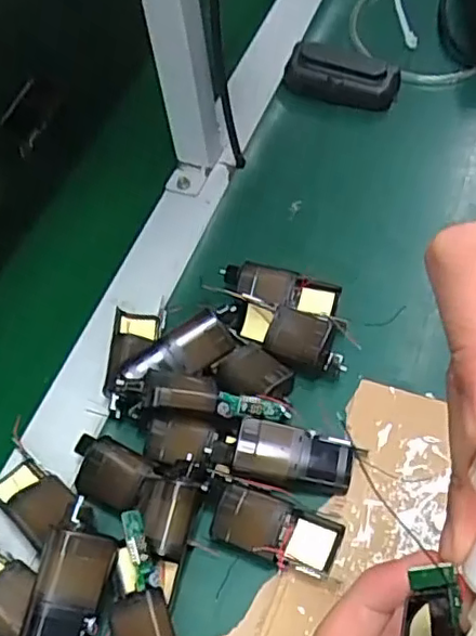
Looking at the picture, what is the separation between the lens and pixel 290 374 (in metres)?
0.455

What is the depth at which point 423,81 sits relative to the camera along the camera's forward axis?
0.673 meters

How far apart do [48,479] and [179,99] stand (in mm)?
326

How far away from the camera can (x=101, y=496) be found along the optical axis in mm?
419

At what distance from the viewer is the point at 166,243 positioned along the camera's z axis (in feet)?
1.835

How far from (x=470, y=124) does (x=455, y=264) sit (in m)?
0.534

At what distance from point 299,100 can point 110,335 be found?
0.320 meters

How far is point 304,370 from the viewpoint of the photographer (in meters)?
0.463

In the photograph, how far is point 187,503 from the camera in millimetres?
377

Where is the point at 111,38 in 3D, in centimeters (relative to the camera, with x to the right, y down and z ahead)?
(-9.3, -20.9, 55.0)

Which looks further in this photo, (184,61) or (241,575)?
(184,61)

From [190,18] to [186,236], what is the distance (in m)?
0.158

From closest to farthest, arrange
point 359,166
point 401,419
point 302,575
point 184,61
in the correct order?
1. point 302,575
2. point 401,419
3. point 184,61
4. point 359,166

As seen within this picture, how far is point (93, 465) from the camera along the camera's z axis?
421 millimetres

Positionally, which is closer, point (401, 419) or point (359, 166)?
point (401, 419)

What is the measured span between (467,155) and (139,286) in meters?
0.316

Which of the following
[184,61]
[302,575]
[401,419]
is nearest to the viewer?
[302,575]

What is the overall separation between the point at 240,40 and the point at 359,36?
226 mm

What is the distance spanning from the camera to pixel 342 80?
0.656 m

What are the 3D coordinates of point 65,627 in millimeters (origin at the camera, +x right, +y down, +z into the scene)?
(-93, 169, 352)

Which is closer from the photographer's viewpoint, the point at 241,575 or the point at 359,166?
the point at 241,575

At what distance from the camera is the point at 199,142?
1.971ft

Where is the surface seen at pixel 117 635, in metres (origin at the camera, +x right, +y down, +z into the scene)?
(-0.066, 0.174, 0.350)
